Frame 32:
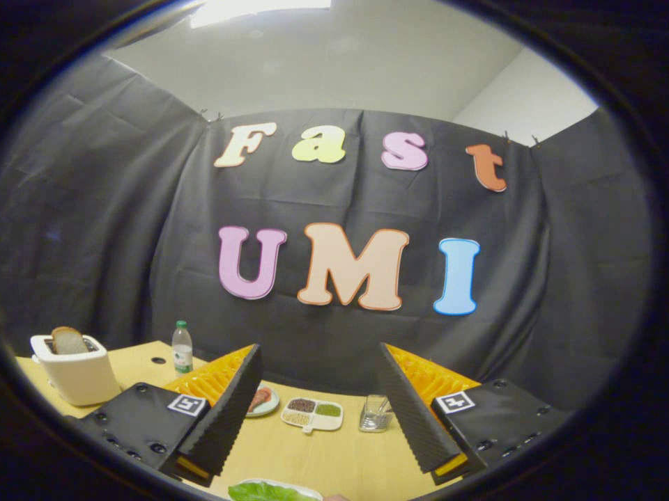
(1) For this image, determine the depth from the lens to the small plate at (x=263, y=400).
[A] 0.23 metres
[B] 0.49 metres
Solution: [B] 0.49 metres
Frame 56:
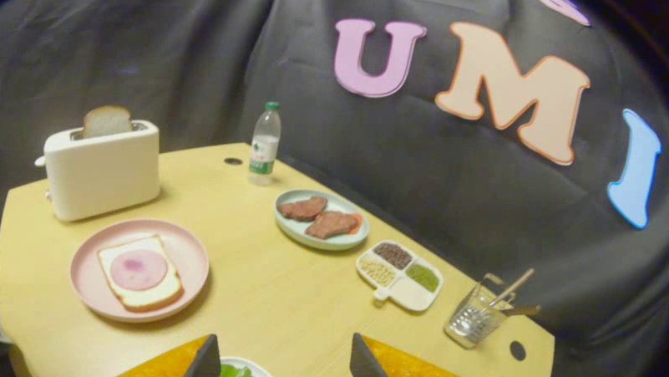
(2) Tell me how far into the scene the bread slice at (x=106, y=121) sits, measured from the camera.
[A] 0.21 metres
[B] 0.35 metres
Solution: [B] 0.35 metres
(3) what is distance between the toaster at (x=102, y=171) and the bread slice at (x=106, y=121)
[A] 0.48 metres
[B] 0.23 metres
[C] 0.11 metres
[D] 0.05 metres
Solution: [C] 0.11 metres
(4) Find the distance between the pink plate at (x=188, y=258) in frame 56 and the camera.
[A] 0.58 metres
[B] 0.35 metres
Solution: [B] 0.35 metres
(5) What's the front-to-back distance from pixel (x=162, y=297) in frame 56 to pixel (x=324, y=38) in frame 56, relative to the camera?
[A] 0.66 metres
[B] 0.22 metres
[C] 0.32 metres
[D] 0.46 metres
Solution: [D] 0.46 metres
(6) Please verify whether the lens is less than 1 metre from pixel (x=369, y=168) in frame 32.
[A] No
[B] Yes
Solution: [B] Yes
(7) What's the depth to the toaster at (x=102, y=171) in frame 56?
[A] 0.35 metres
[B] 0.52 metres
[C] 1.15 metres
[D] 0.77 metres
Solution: [A] 0.35 metres
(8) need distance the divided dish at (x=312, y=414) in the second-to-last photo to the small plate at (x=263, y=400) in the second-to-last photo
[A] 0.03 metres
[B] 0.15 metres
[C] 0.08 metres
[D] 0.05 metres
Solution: [B] 0.15 metres
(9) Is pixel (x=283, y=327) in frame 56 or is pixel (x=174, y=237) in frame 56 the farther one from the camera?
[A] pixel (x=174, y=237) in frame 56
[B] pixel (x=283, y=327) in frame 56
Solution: [A] pixel (x=174, y=237) in frame 56
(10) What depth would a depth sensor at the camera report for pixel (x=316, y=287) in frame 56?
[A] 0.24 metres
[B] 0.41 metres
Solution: [B] 0.41 metres
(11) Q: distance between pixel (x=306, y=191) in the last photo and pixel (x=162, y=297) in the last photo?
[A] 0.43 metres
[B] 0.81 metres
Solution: [A] 0.43 metres
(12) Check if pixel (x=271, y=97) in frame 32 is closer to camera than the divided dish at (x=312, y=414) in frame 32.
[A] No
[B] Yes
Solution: [A] No
